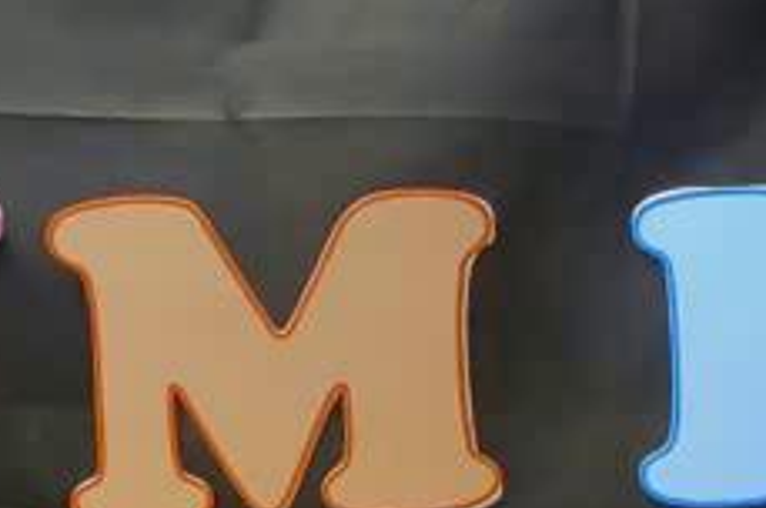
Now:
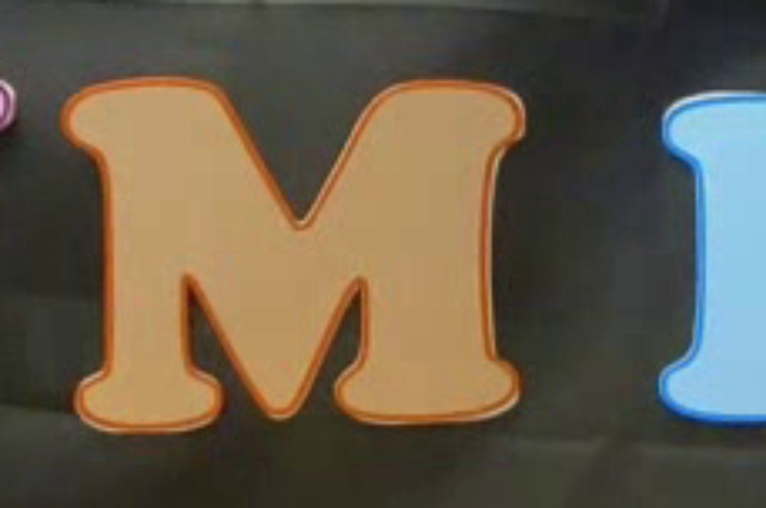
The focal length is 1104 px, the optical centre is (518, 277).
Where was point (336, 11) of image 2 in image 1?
[307, 124]
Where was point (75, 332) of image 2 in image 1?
[68, 439]
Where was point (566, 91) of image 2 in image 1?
[535, 194]
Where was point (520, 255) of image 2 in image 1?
[497, 356]
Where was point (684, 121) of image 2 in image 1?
[653, 218]
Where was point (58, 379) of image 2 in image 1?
[54, 484]
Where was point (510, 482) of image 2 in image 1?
out of view
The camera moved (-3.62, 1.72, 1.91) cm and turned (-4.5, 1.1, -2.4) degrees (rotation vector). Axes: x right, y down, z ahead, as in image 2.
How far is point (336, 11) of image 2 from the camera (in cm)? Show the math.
Match in image 1: (307, 124)
Lens distortion: too large to triangulate
Depth ~ 85.2 cm
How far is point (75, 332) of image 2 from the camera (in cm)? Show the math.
Match in image 1: (68, 439)
Lens distortion: too large to triangulate
Depth ~ 82.8 cm
